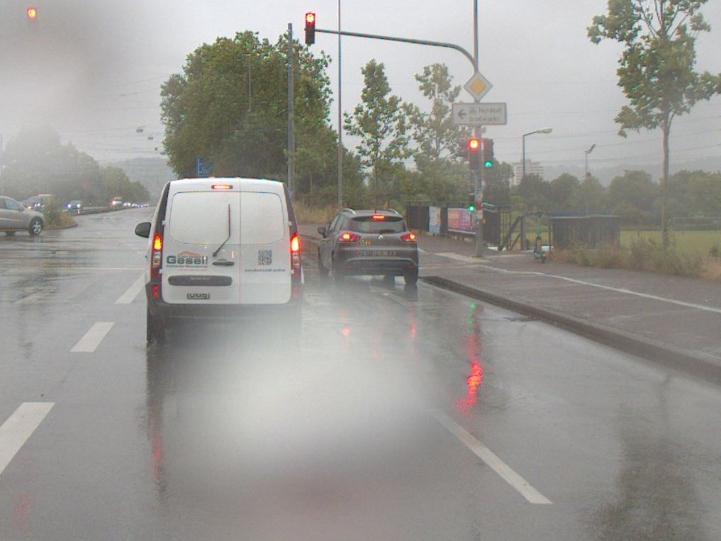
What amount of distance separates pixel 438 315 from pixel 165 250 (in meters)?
20.9

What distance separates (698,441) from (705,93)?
18.6 metres

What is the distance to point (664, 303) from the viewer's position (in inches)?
651

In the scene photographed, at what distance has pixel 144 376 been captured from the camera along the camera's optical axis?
1205 cm

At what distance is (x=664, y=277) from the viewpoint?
2122 cm

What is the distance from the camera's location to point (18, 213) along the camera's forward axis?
49.6 metres

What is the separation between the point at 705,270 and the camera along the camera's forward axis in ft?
70.2

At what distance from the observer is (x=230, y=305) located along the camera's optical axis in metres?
12.2

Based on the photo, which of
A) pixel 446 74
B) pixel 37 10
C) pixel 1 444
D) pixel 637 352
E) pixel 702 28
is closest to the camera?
pixel 1 444

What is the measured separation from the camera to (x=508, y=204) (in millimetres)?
32659

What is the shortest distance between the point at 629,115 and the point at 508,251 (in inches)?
285

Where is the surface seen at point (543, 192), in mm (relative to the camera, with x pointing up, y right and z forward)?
(2071, 5054, 32342)

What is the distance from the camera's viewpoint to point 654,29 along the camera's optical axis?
1030 inches

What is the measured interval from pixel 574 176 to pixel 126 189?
2193 cm

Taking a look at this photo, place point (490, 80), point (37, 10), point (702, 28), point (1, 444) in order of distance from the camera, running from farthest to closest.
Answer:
point (490, 80)
point (37, 10)
point (702, 28)
point (1, 444)

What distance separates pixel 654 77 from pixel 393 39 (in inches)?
327

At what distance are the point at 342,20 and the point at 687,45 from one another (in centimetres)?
1005

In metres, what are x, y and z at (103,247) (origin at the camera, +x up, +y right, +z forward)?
(0.23, -2.72, 11.96)

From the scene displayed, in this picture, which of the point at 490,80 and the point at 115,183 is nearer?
the point at 115,183

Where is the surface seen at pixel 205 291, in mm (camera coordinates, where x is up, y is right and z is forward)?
(-216, -1647, 12125)

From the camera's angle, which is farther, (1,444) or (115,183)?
(115,183)

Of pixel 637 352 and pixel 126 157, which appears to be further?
pixel 637 352

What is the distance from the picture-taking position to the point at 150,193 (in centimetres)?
1196
